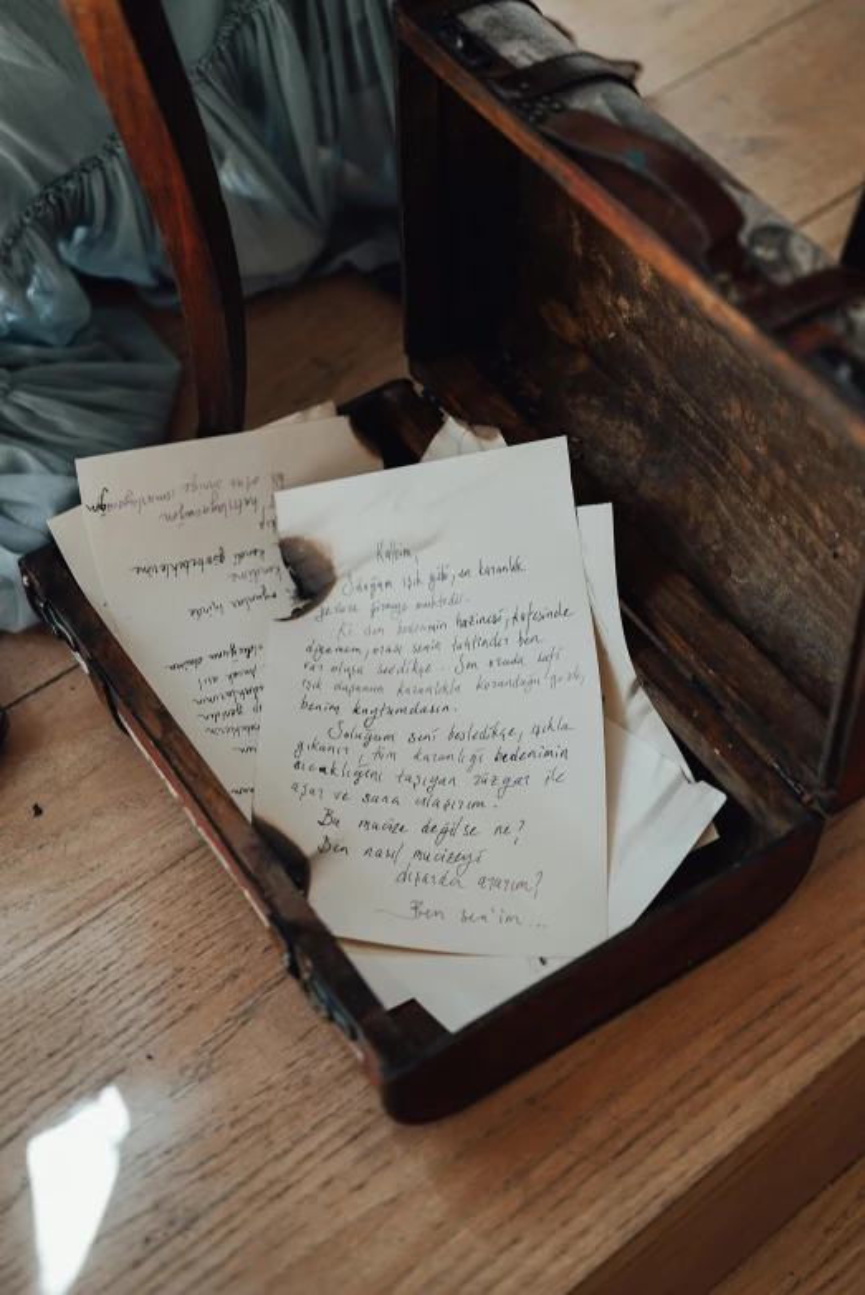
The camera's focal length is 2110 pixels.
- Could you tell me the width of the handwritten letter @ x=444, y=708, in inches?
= 7.4
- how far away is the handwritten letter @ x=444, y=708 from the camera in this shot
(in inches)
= 46.7
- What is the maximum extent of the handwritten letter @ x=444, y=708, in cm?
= 27.0
